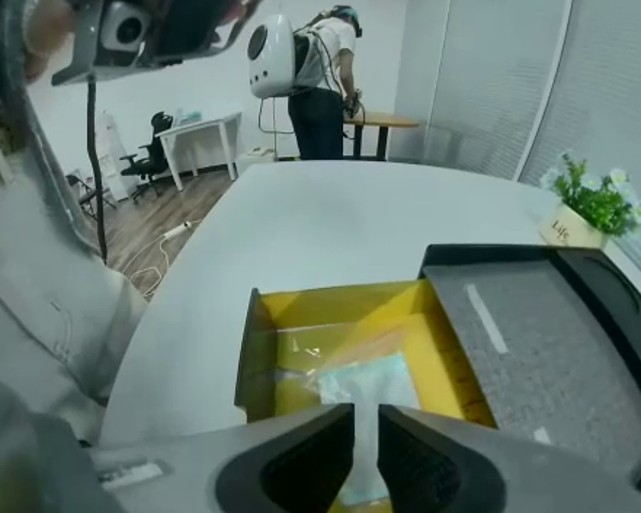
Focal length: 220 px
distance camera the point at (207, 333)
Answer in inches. 7.5in
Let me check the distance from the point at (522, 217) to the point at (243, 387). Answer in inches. 21.8in
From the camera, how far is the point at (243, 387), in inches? 4.0in
